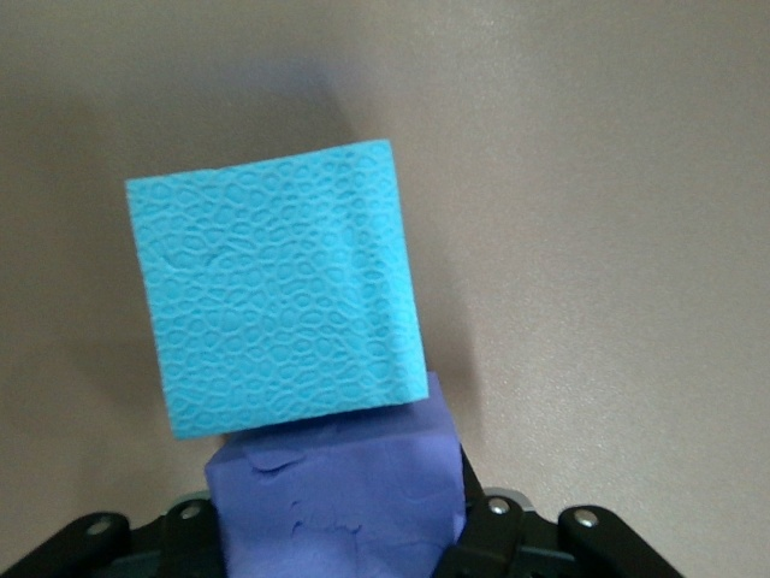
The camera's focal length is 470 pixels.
> Determine the physical width of the light blue block located at (273,261). Use m. No need to be exact.
0.06
> From the camera, how far is the light blue block located at (273,261)? Use m. No need to be exact.
0.10
> Report the point-to-point distance between the purple block located at (351,494) and the light blue block located at (273,261). Use m. No need to be exact.
0.06
